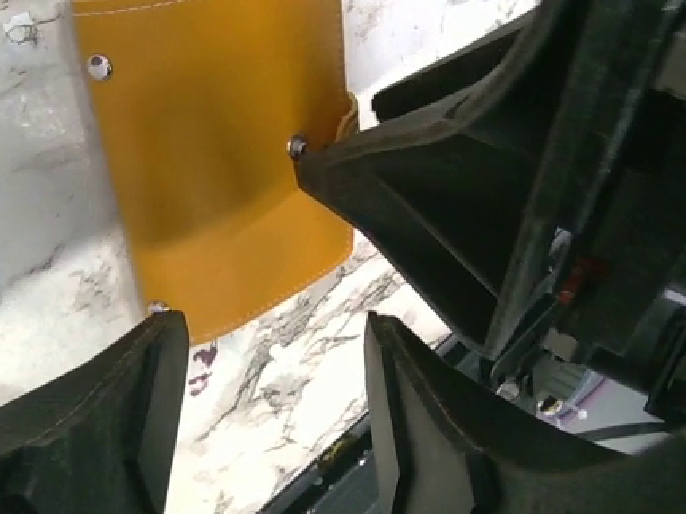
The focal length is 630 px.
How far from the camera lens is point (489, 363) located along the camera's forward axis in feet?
1.238

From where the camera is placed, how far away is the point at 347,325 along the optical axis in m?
0.274

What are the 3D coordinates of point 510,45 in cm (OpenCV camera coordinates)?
(4.4, -5.6, 16.6)

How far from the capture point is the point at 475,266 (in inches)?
5.99

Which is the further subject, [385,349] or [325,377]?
[325,377]

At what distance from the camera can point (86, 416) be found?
0.082 metres

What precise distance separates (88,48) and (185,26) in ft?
0.082

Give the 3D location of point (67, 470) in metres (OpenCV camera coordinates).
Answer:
(-0.033, 0.026, 0.074)

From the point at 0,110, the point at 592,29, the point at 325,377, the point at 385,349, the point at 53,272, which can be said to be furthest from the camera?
the point at 325,377

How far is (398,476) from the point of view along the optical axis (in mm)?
105

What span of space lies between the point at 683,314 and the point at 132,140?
34.8 cm

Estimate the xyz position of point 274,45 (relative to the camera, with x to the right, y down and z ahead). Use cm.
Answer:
(-2.0, -6.0, 17.6)

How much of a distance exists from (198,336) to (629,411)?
46.3 centimetres

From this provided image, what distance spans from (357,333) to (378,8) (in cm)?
13.6

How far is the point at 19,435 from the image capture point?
7.4 cm

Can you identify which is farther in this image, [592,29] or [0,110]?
[0,110]

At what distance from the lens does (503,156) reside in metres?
0.134

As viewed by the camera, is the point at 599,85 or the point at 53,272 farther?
the point at 53,272

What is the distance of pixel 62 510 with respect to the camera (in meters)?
0.072

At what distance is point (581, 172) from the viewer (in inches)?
4.29

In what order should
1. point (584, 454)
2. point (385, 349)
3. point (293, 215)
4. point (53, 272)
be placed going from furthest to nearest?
point (293, 215) > point (53, 272) > point (385, 349) > point (584, 454)

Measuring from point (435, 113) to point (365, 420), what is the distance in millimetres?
204

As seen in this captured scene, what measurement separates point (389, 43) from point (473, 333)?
0.123 meters
